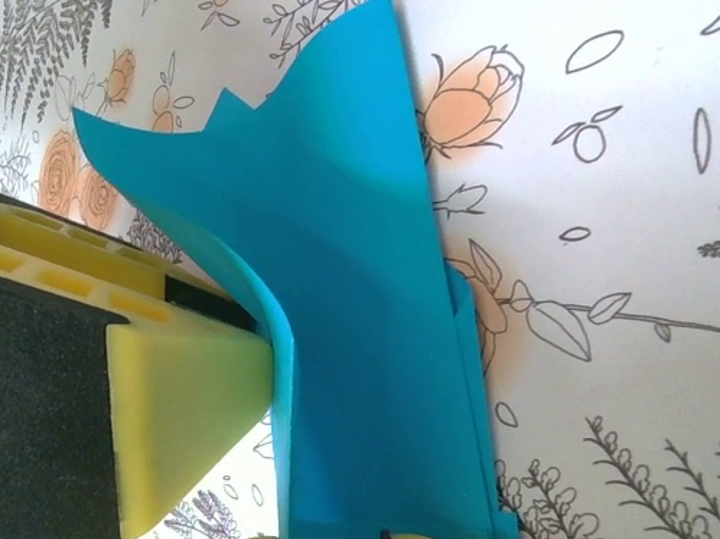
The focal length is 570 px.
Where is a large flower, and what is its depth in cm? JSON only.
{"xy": [472, 104], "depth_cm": 9.8}
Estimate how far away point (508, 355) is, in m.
0.091
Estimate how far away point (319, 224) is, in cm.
11.7
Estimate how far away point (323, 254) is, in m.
0.116
